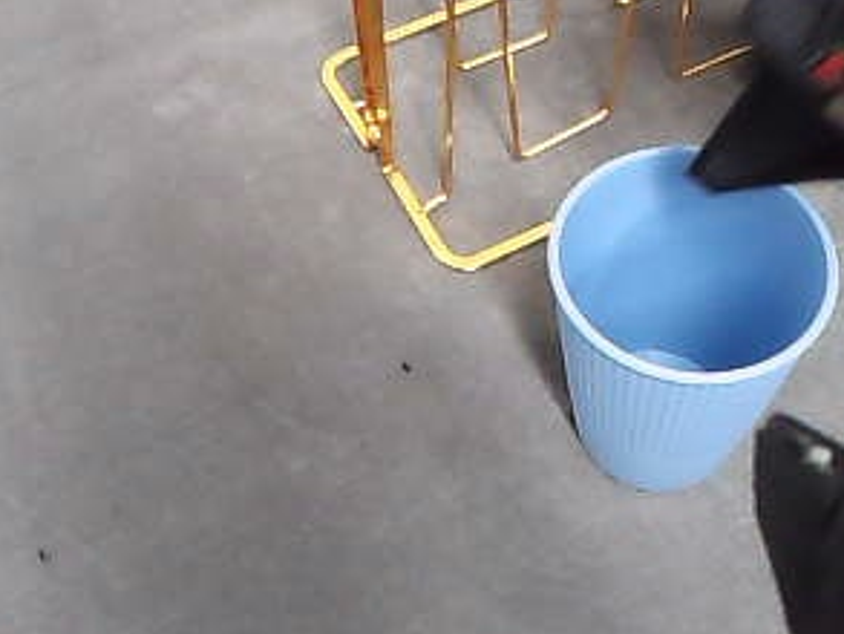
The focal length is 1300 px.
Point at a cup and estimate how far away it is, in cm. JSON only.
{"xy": [689, 315], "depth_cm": 46.4}
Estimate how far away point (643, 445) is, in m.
0.420
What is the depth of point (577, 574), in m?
0.444
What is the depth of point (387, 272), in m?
0.522
